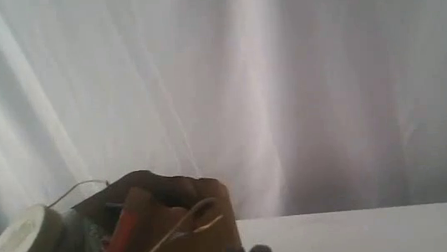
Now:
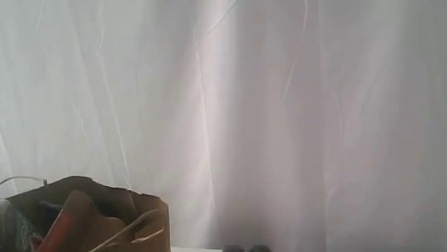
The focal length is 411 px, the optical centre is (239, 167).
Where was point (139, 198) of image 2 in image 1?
[198, 183]
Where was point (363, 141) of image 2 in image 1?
[437, 71]
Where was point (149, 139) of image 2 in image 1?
[204, 116]
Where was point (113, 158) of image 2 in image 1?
[174, 142]
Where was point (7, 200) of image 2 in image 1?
[73, 209]
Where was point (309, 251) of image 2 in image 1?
[393, 201]
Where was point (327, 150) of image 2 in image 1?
[394, 89]
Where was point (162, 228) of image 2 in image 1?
[221, 214]
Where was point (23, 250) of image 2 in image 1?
out of view
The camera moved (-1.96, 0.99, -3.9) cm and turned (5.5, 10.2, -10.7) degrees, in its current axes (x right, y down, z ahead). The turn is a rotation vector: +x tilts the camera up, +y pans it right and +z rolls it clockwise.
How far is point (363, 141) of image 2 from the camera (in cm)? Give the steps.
Match in image 1: (437, 71)
Lens distortion: small
Corrected for the turn = (437, 71) rotated by (-5.5, -10.2, 10.7) degrees = (361, 145)
Parallax in y = 145 - 141 = 4 px, too small to triangulate
Depth by eye ≈ 80.5 cm
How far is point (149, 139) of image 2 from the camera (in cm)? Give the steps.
Match in image 1: (204, 116)
Lens distortion: small
Corrected for the turn = (204, 116) rotated by (-5.5, -10.2, 10.7) degrees = (136, 142)
Parallax in x = 136 - 149 = -13 px
Pixels from centre = 136 - 239 = -103 px
Depth = (focal length × move right - pixels from centre × move ahead) / parallax = (411 × (-1.96) - (-103) × (-3.9)) / (-13) = (-805.56 - 401.7) / (-13) = -1207.26 / (-13) = 92.9 cm
